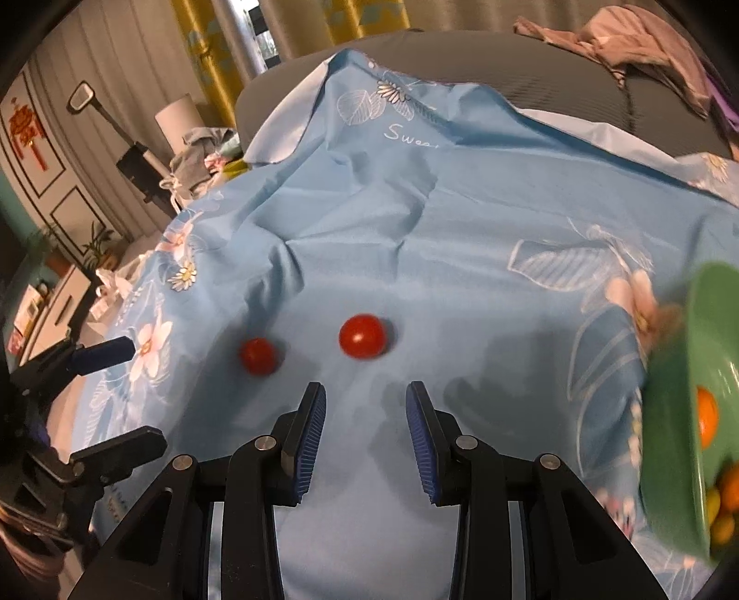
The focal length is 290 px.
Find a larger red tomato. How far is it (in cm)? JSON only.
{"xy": [363, 338], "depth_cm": 18.2}
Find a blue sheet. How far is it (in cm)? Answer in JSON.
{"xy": [527, 261], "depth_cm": 17.9}
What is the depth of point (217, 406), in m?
0.184
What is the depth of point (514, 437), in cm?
14.0
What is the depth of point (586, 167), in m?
0.271
